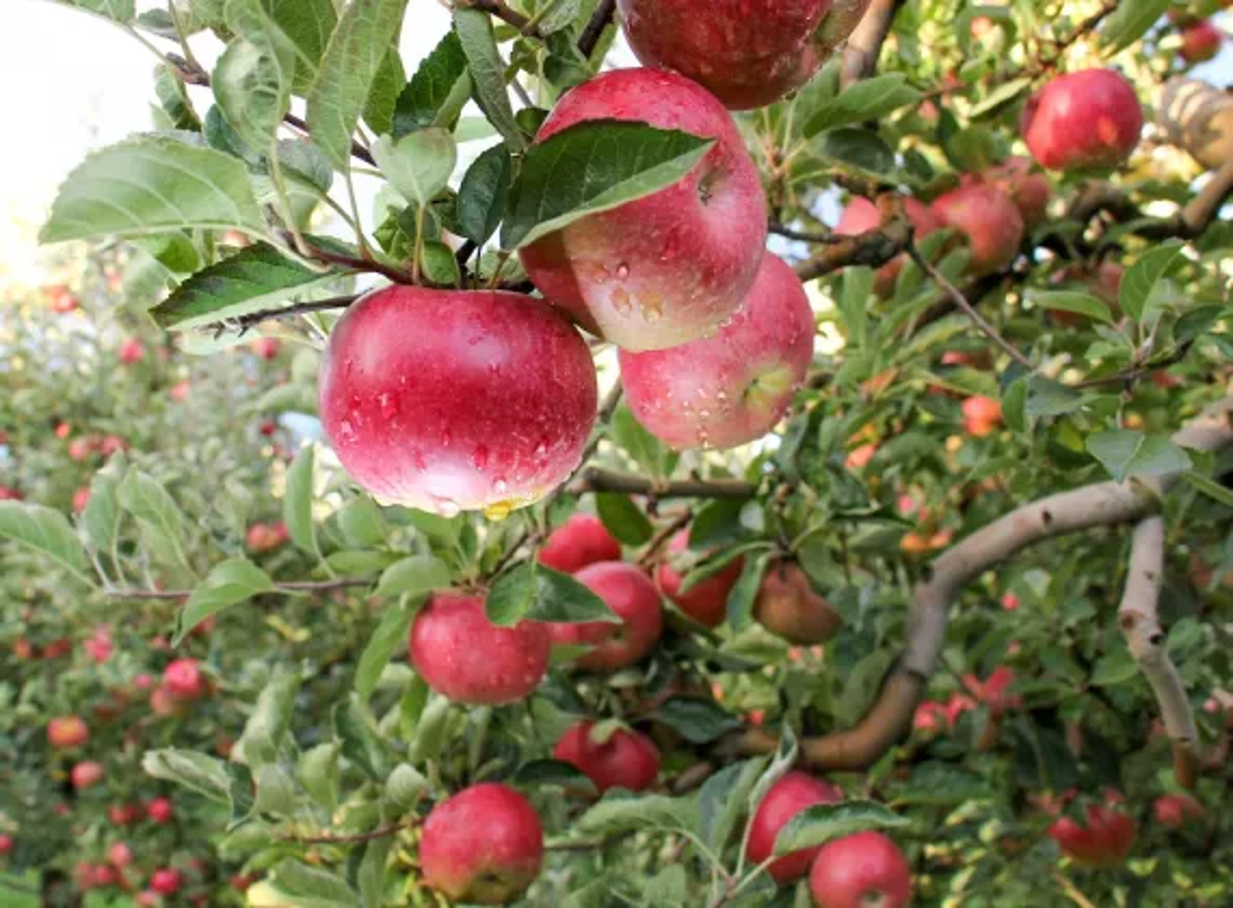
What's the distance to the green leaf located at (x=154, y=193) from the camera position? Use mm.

479

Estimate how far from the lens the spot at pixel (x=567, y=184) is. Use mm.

495

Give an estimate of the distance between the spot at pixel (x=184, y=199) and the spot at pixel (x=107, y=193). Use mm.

23

